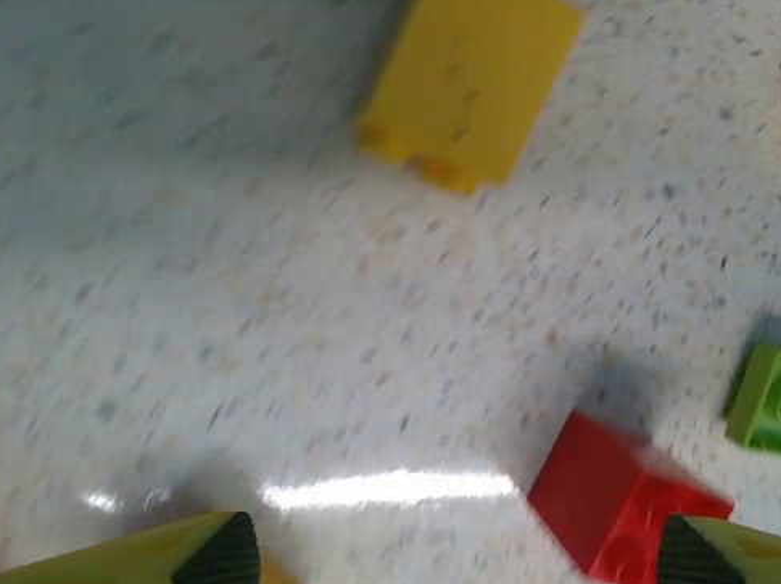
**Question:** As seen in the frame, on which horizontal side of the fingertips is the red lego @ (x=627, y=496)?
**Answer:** right

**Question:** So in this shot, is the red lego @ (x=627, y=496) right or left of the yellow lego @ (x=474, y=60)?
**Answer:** right

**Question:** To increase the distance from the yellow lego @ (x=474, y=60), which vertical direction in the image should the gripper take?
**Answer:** down

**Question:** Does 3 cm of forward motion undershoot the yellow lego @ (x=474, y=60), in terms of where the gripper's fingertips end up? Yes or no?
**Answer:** yes

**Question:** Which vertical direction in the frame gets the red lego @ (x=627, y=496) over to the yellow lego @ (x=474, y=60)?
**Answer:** up

